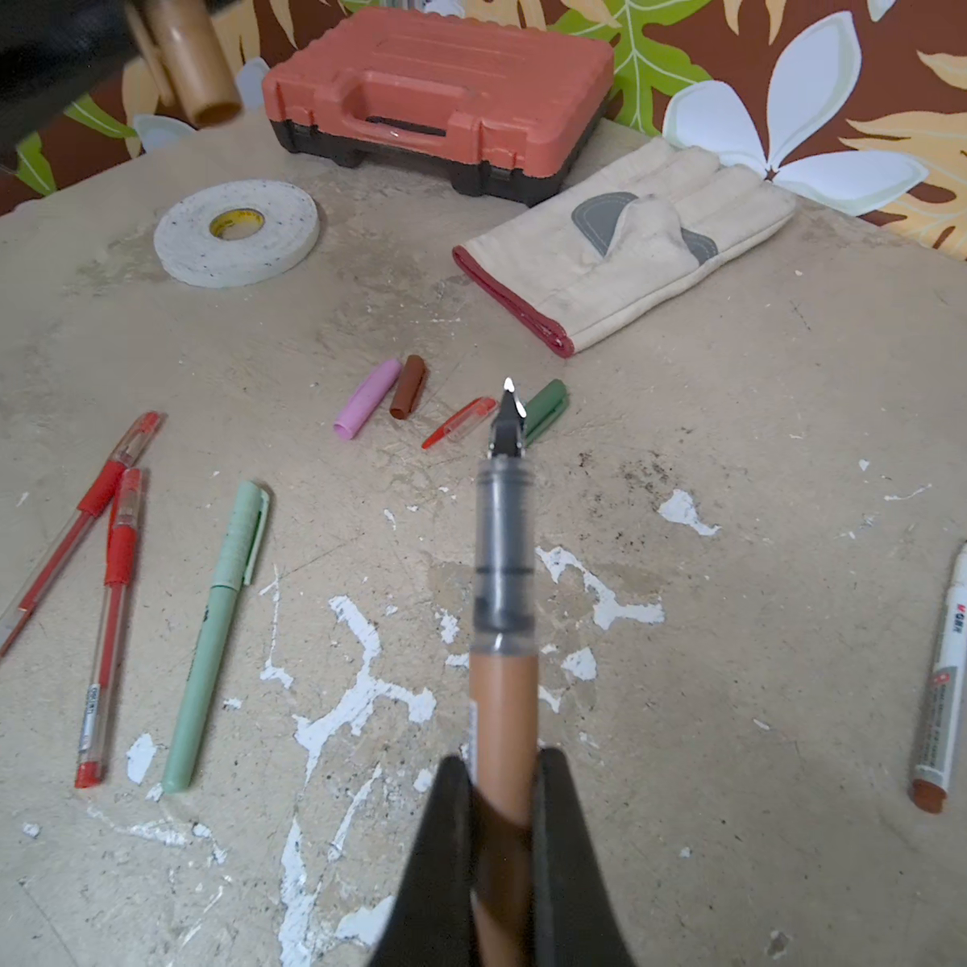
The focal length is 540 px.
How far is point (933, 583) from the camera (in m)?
0.27
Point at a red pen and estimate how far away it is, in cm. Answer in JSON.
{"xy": [126, 454], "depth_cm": 30.3}
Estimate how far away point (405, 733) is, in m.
0.23
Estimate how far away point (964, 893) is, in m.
0.20
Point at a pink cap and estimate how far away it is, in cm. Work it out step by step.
Location: (367, 397)
Edge pixels: (339, 435), (395, 359)
Size in pixels = sqrt((395 - 339)^2 + (435 - 359)^2) = 94 px
Actual size ≈ 5.8 cm
Distance = focal length * actual size / size in pixels = 540 * 5.8 / 94 = 33.3 cm
